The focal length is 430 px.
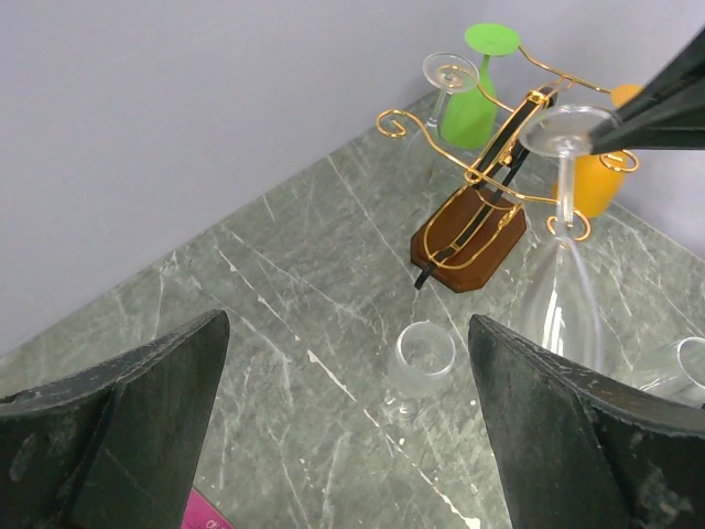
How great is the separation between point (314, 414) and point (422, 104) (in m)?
0.667

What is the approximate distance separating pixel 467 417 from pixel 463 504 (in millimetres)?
105

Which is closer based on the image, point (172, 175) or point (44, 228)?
point (44, 228)

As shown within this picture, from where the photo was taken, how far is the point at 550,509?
0.285 feet

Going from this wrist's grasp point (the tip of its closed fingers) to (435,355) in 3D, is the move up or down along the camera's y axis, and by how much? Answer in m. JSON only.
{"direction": "down", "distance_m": 0.074}

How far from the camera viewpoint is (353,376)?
59.8 centimetres

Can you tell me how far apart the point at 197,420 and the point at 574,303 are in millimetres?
238

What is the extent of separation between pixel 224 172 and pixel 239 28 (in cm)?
21.2

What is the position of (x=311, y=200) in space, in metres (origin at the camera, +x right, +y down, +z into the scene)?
(-0.071, -0.118, 0.758)

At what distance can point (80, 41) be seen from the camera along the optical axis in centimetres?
41.0

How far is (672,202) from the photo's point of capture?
756 mm

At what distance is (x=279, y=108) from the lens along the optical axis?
2.150 ft

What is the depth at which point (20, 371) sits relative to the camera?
0.579 meters

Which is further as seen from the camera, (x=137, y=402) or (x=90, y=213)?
(x=90, y=213)

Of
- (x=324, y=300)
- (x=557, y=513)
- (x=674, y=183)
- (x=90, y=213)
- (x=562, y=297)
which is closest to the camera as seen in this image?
(x=557, y=513)

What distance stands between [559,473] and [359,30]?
0.709 metres

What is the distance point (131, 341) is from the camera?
0.609 meters

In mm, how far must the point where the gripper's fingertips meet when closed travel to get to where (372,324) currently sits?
496

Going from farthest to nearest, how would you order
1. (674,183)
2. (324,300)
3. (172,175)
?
(674,183)
(324,300)
(172,175)

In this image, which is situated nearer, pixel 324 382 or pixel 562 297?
pixel 562 297

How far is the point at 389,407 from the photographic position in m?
0.578

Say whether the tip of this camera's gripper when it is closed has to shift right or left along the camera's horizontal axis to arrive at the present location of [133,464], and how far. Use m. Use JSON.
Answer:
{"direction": "left", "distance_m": 0.045}

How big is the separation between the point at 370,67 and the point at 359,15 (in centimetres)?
10.7

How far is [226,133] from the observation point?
2.019ft

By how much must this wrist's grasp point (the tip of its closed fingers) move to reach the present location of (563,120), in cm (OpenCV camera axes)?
(15.2, -12.5, 16.0)

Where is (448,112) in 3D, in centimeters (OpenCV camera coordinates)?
(15.5, -24.6, 68.4)

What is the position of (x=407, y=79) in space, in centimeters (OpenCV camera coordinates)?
(10.8, -36.4, 83.5)
